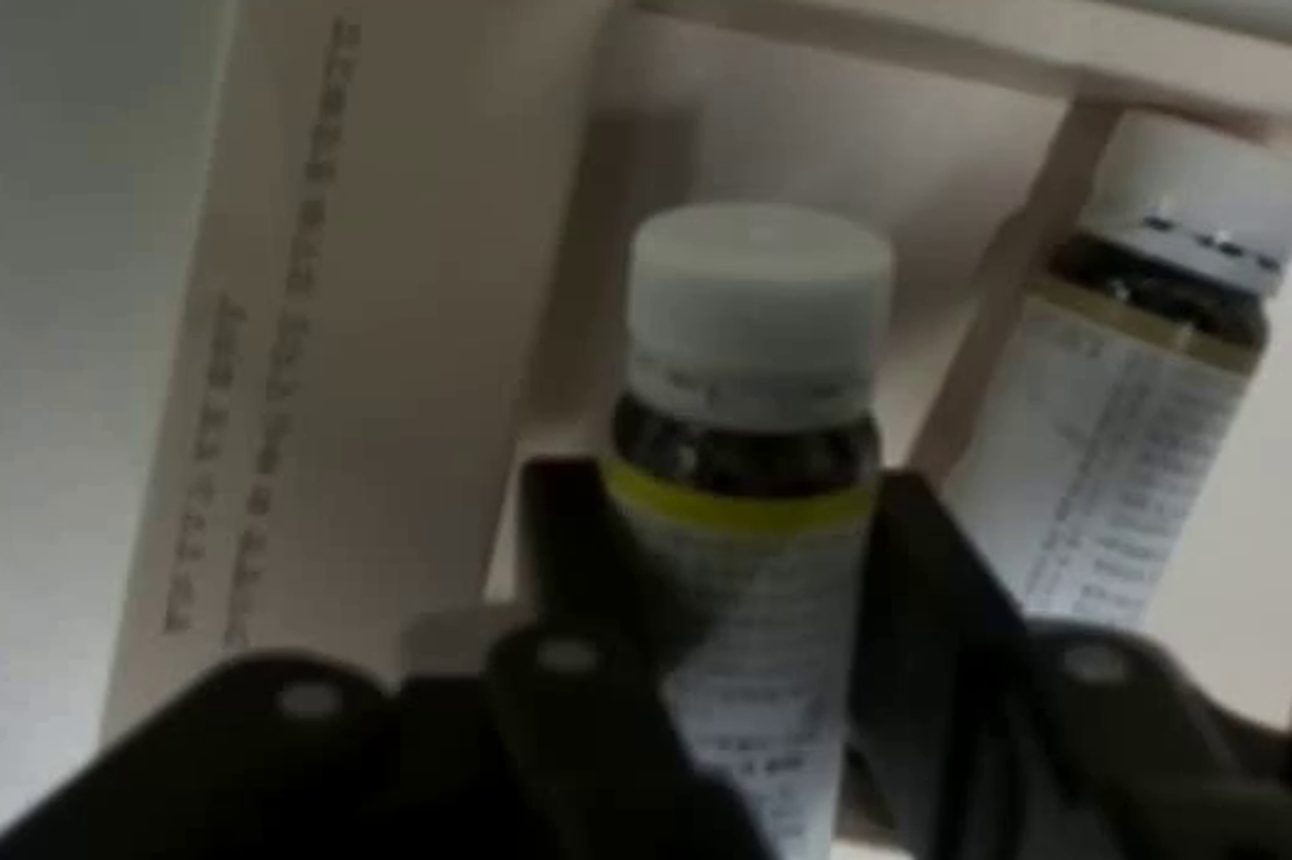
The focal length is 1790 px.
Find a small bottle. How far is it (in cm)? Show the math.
Position in the image: (743, 436)
Edge pixels: (634, 538), (859, 566)
Span in pixels = √((859 − 634)² + (566 − 538)²) = 227 px
True span ≈ 2.0 cm
Depth = focal length × true span / span in pixels = 1790 × 2.0 / 227 = 15.8 cm
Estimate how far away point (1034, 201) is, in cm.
19.9
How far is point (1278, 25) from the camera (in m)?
0.200
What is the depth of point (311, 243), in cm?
16.9
